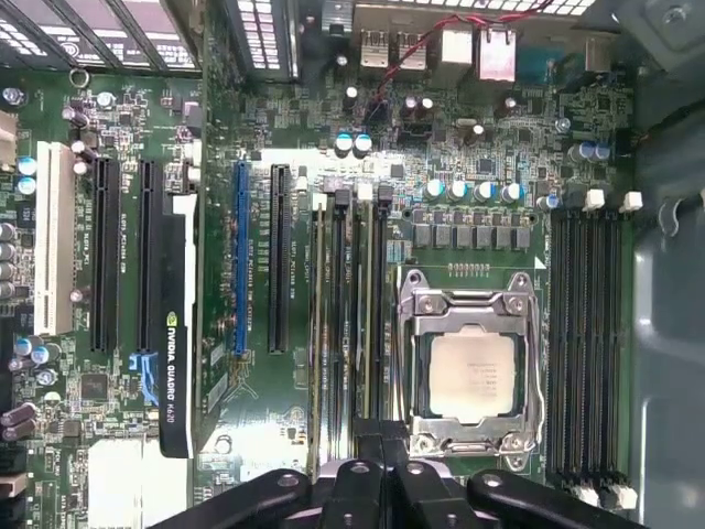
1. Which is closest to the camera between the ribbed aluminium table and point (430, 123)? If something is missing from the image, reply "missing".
missing
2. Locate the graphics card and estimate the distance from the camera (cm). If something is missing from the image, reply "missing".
(174, 376), 14.3 cm
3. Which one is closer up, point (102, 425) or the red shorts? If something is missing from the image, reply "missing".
missing
